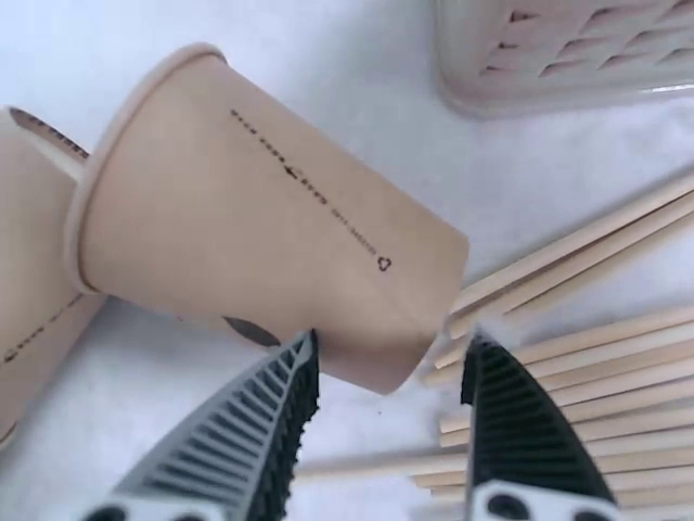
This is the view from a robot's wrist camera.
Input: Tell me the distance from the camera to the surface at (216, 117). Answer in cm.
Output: approx. 11.0 centimeters
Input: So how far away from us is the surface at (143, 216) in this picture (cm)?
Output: approx. 10.9 centimeters
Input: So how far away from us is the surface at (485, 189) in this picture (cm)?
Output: approx. 16.7 centimeters
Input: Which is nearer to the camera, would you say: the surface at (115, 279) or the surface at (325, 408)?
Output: the surface at (115, 279)
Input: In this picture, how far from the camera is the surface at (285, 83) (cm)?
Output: approx. 17.4 centimeters
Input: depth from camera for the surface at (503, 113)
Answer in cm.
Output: approx. 16.6 centimeters
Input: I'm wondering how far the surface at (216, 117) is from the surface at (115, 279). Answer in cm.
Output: approx. 4.7 centimeters
